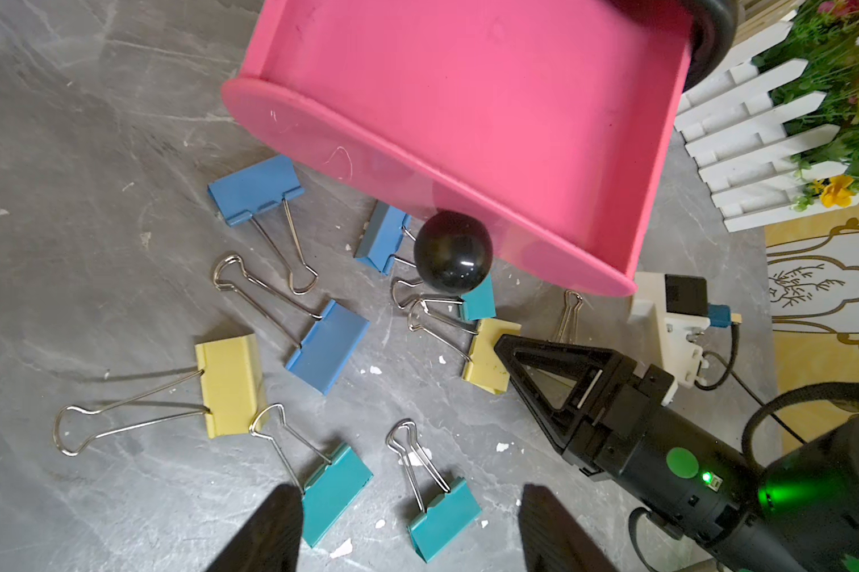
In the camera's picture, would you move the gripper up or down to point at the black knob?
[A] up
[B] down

A

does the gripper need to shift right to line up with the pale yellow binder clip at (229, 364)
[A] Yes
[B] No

B

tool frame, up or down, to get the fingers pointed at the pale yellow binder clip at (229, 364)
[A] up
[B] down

B

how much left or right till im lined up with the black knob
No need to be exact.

2 cm to the right

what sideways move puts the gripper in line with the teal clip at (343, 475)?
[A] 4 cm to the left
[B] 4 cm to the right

A

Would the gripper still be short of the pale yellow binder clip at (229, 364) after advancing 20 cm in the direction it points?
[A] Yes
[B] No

B

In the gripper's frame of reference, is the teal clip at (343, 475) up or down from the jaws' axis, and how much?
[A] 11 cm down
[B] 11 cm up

A

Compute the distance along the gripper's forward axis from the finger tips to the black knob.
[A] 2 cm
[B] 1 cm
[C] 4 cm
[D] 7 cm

D

